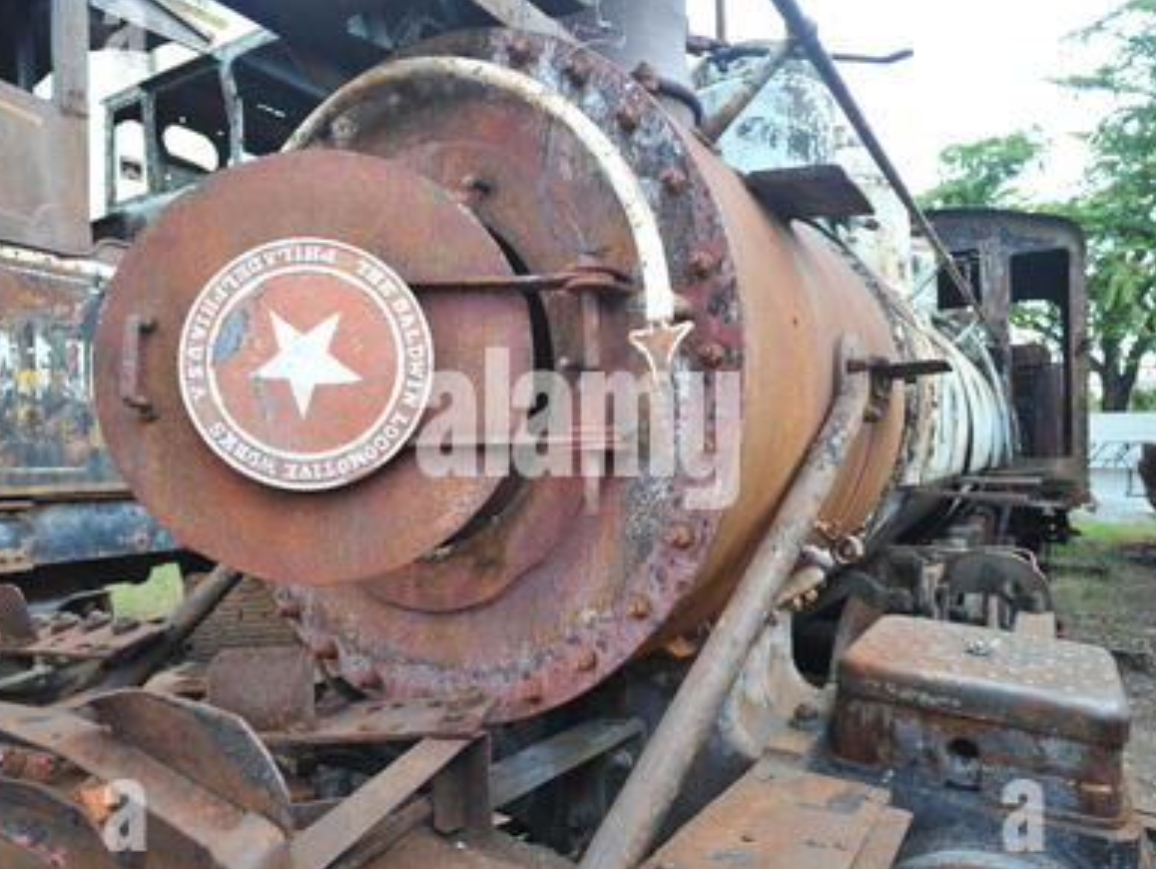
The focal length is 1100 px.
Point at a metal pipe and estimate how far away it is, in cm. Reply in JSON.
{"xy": [723, 648], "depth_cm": 205.7}
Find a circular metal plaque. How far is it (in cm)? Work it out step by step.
Position in the image: (306, 364)
Endpoints: (184, 394), (429, 334)
Size in pixels = sqrt((429 - 184)^2 + (394 - 334)^2) = 252 px
Actual size ≈ 45.4 cm
Depth = focal length * actual size / size in pixels = 1100 * 45.4 / 252 = 198.2 cm
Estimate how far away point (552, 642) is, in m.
2.141
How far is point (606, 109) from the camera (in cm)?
209.8
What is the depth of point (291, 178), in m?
2.007
